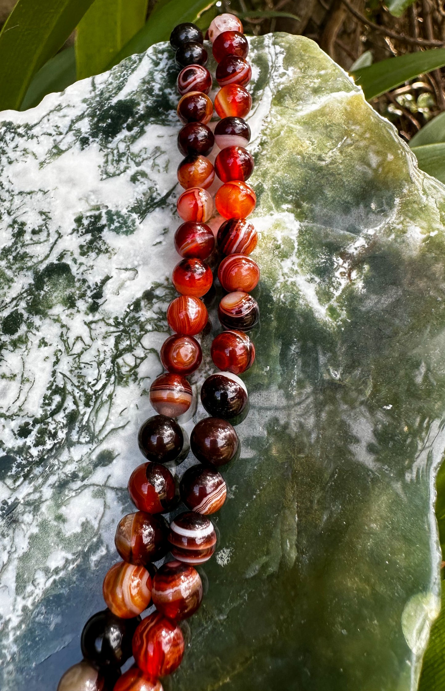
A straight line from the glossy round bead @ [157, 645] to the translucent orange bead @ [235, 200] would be 75 millimeters long.
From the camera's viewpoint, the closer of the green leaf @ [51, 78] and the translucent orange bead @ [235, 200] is the translucent orange bead.
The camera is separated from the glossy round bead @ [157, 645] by 96 millimeters.
